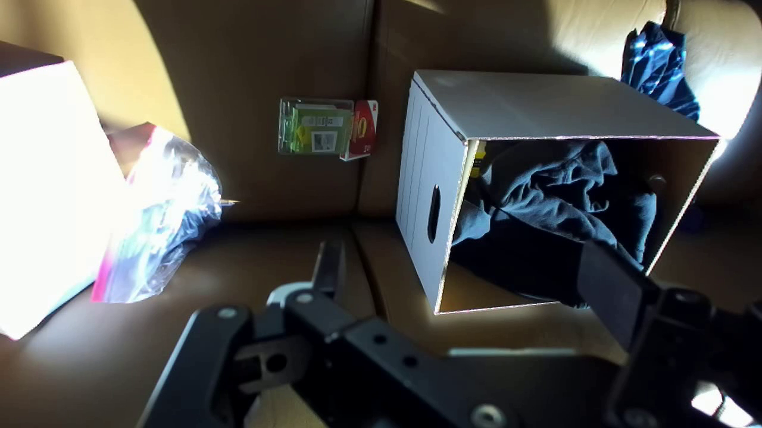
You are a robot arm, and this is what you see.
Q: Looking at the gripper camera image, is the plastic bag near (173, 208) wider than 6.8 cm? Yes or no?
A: Yes.
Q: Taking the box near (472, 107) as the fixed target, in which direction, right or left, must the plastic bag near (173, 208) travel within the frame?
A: Right.
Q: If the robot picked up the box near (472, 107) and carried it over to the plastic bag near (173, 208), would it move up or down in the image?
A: Down.
